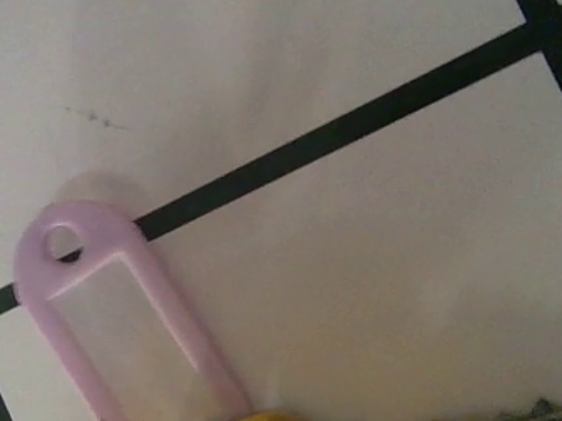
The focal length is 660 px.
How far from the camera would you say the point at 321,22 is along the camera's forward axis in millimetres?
91

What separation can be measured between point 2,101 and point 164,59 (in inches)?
1.14

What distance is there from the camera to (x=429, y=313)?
0.091 metres

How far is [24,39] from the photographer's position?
10.1 cm

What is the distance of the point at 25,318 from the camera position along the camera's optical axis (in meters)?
0.105

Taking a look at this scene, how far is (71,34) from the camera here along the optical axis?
9.9 cm

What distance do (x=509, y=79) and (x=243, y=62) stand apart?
0.035m

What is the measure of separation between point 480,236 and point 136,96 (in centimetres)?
5.2

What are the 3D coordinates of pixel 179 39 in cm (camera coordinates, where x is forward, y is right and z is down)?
(9.5, -1.5, -2.5)

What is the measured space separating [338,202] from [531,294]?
1.06 inches

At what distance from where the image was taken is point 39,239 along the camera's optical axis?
10.3cm

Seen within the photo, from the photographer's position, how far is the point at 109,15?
0.097 meters

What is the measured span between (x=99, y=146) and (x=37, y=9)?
2.4 centimetres

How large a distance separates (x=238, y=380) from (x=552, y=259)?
46mm

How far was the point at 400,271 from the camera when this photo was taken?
3.59 inches

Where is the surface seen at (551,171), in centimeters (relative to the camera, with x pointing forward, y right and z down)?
(8.6, 3.3, -0.5)

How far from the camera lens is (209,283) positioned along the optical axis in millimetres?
97

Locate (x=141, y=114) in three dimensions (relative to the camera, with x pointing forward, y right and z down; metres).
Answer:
(0.098, -0.021, -0.014)
